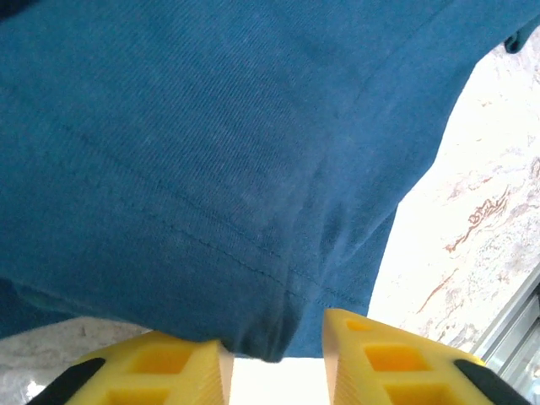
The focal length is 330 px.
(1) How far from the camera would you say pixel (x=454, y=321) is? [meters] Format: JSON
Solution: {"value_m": 0.204}
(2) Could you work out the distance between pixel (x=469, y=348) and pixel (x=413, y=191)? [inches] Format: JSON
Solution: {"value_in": 5.1}
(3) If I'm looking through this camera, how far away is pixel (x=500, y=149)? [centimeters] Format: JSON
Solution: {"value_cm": 21.0}
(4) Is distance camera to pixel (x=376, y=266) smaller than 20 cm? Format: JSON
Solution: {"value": true}
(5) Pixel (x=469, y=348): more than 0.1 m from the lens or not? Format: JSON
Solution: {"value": true}
